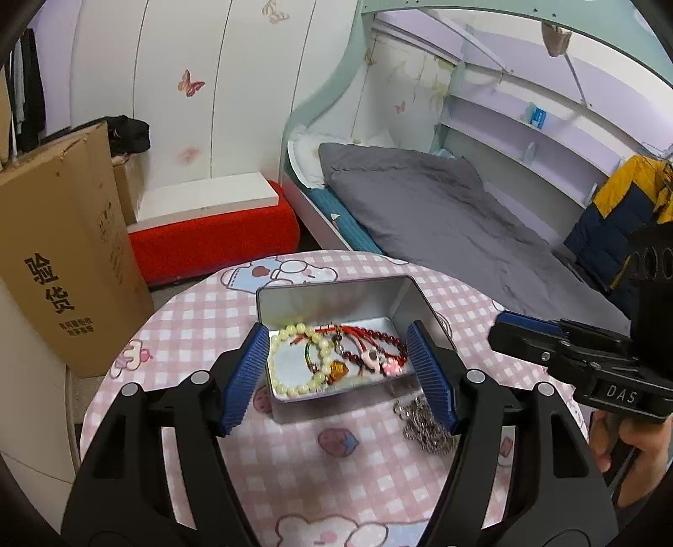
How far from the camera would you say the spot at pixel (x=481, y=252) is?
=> It's about 83.0 cm away.
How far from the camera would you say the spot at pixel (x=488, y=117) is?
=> It's about 130.9 cm away.
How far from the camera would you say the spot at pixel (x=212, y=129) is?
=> It's about 100.8 cm away.
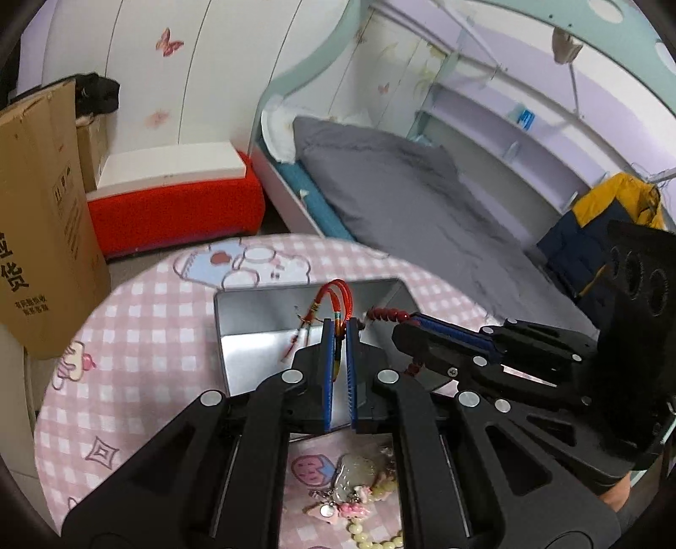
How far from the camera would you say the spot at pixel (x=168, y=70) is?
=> It's about 67.8 cm away.
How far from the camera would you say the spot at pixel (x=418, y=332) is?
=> It's about 12.3 cm away.
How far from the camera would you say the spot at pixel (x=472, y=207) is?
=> It's about 114.4 cm away.
